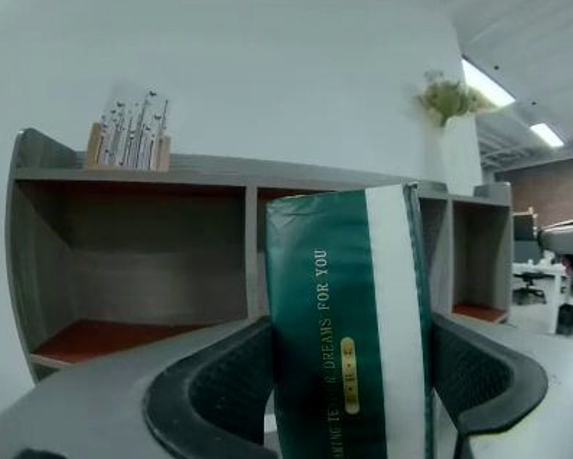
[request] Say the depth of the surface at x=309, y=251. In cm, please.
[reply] 10.2 cm
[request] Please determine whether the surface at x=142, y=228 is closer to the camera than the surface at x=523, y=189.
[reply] Yes
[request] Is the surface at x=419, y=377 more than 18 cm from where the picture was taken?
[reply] No
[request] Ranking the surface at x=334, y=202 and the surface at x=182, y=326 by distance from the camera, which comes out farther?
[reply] The surface at x=182, y=326
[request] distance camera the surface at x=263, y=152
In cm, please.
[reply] 37.4 cm
